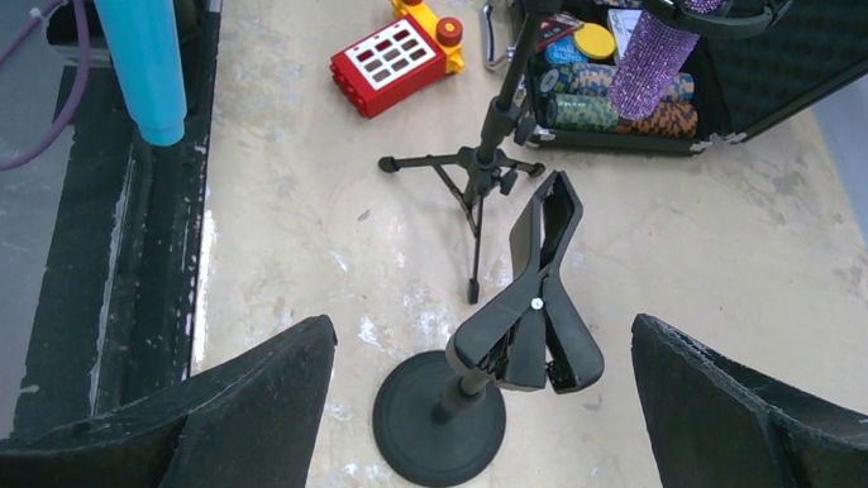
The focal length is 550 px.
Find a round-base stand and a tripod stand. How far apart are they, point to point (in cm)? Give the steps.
Round-base stand: at (437, 449), depth: about 43.6 cm
Tripod stand: at (485, 159), depth: about 44.5 cm
Gap across the image: about 23.5 cm
Depth gap = 44.5 - 43.6 = 0.9 cm
Distance = sqrt(gap across the image^2 + depth gap^2) = sqrt(23.5^2 + 0.9^2) = 23.5 cm
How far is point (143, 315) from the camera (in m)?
0.440
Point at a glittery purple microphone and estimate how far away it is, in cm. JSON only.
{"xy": [659, 44], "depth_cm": 32.7}
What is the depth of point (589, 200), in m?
0.573
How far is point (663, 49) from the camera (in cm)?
33.0
